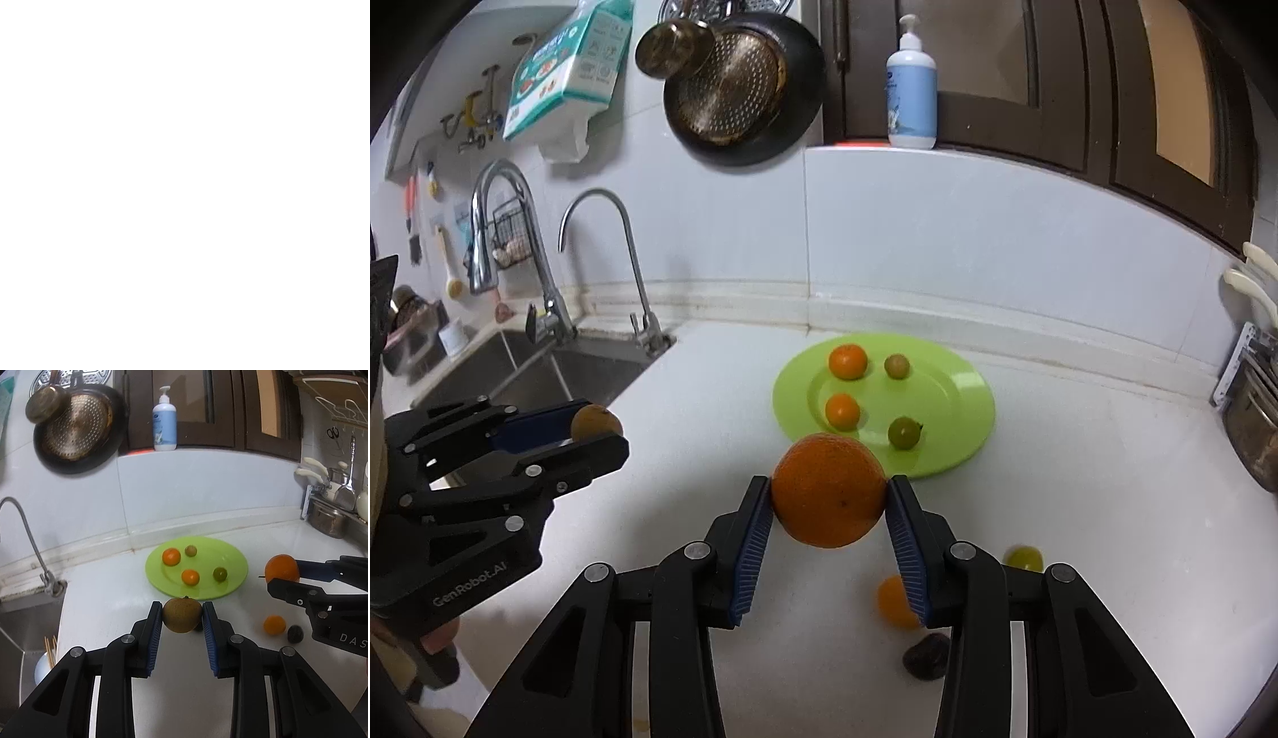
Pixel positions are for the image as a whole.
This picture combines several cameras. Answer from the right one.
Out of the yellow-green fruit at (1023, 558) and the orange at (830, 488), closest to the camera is the orange.
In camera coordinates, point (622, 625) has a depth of 5.8 cm.
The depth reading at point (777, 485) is 11.2 cm.
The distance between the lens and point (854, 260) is 42.4 cm.
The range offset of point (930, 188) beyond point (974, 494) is 8.3 cm.
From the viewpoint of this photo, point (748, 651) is 16.7 cm away.
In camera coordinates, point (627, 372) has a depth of 43.2 cm.
